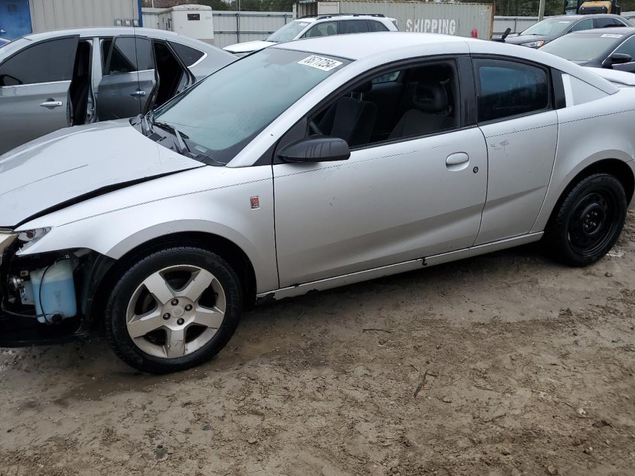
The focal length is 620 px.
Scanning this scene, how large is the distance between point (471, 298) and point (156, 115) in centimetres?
248

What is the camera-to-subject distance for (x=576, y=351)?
3.63 m

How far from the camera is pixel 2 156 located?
3.98m

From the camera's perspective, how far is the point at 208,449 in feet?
9.04

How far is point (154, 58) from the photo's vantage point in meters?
6.75

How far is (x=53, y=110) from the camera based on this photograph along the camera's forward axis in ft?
21.2

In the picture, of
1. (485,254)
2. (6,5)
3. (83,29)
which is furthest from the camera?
(6,5)

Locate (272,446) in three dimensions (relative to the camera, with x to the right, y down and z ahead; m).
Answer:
(-0.20, 0.93, 2.79)

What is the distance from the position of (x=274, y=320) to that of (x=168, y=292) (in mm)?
1005

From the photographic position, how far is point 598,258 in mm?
4745

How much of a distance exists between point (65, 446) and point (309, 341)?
1.45 metres

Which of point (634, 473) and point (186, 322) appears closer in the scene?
point (634, 473)

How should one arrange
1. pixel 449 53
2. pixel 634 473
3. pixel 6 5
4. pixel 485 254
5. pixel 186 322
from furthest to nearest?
pixel 6 5
pixel 485 254
pixel 449 53
pixel 186 322
pixel 634 473

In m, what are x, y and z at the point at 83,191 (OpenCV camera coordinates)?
(-1.15, -0.23, 3.03)

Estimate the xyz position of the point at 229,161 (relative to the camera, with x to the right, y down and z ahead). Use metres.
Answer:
(-0.46, -0.40, 3.27)

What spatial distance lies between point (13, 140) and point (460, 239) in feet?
16.2

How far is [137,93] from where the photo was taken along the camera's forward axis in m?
6.59

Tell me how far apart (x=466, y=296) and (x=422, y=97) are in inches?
54.5

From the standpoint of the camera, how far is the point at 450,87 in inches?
152

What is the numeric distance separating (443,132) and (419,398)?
5.23 ft

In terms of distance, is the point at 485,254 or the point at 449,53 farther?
the point at 485,254

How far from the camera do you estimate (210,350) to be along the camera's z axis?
3.34 m

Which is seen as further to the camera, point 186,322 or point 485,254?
point 485,254
